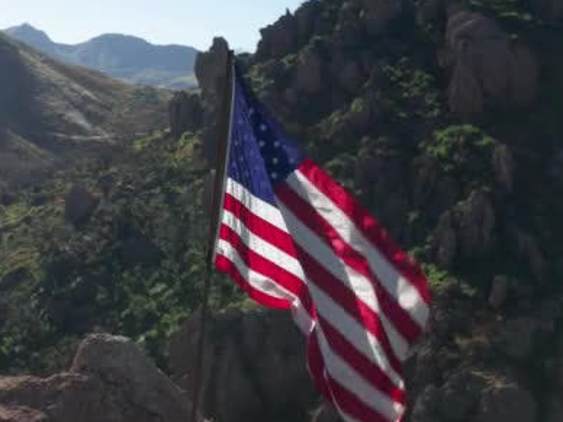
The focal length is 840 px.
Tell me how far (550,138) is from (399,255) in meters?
36.7

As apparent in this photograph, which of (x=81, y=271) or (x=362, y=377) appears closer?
(x=362, y=377)

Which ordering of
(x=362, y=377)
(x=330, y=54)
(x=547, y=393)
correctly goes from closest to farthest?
1. (x=362, y=377)
2. (x=547, y=393)
3. (x=330, y=54)

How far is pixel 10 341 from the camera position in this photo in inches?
1624

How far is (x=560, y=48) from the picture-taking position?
5136 cm

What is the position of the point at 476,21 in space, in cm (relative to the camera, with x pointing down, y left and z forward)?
(-1078, -1103, 4880)

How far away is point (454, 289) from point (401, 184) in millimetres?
8175

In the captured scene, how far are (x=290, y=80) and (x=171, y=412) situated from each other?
37.5m

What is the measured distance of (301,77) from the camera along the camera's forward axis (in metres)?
52.8

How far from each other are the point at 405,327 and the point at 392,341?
258 millimetres

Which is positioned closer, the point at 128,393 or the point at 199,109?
the point at 128,393

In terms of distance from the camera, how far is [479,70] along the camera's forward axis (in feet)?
156

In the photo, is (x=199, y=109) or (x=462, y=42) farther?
(x=199, y=109)

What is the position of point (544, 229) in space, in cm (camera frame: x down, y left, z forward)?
(90, -1250, 4103)

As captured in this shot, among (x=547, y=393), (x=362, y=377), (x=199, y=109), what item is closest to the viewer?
(x=362, y=377)

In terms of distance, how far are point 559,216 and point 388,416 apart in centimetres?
3340

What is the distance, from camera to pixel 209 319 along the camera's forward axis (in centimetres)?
3956

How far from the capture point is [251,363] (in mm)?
38260

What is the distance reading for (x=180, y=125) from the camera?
65.0 m

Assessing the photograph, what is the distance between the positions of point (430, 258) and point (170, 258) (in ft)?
50.0

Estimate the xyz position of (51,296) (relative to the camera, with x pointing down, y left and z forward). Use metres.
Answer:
(4.82, 12.94, 46.78)

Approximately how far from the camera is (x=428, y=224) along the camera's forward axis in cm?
4239

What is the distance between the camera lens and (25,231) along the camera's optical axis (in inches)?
2369
